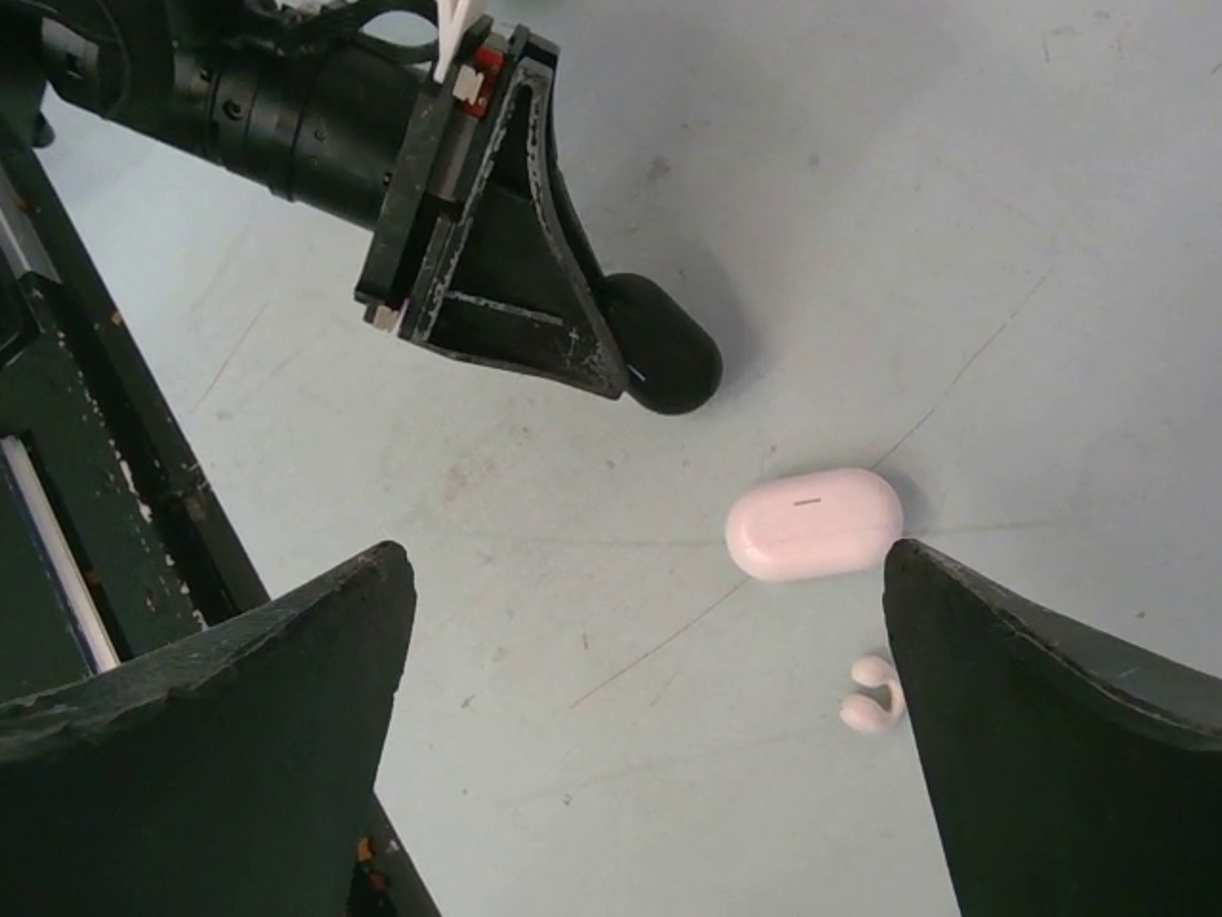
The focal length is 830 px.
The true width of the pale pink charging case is four centimetres.
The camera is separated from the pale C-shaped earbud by thirty centimetres.
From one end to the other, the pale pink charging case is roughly seven centimetres.
